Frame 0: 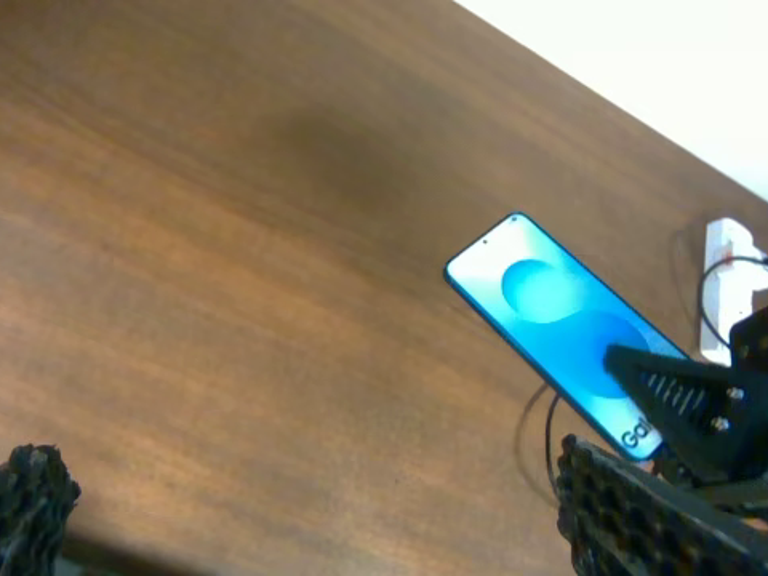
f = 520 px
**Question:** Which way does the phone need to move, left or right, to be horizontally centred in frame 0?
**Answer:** Left.

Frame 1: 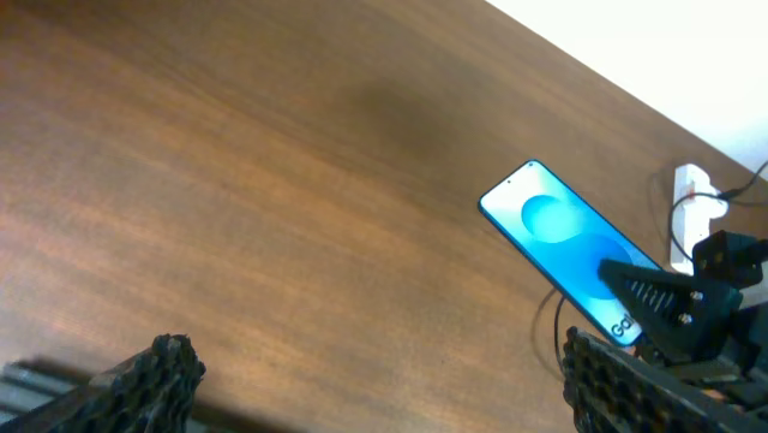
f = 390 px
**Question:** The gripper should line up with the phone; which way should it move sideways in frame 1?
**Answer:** Right.

